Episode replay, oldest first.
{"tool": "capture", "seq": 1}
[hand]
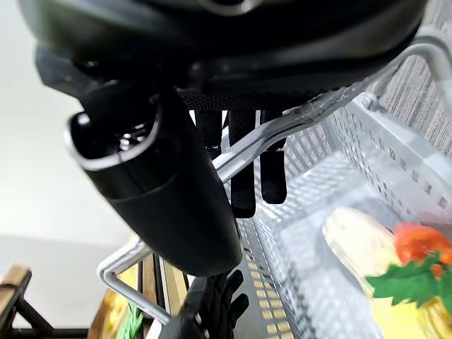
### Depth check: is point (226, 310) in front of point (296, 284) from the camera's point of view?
yes

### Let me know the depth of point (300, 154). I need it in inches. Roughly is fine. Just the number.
17

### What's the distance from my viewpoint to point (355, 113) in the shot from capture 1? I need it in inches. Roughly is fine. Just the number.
9

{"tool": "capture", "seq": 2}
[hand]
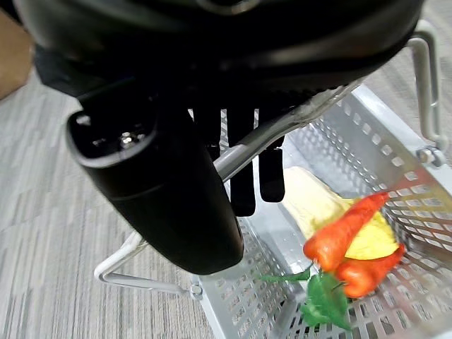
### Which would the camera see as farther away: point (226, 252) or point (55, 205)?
point (55, 205)

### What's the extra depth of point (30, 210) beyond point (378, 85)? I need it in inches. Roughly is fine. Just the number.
18

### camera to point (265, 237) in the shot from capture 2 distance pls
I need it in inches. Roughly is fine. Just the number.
18

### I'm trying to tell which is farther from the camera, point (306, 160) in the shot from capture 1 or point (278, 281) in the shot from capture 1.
point (306, 160) in the shot from capture 1

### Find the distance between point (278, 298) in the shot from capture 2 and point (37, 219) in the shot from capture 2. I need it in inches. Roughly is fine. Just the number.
49

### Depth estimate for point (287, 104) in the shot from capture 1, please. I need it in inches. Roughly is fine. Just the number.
3

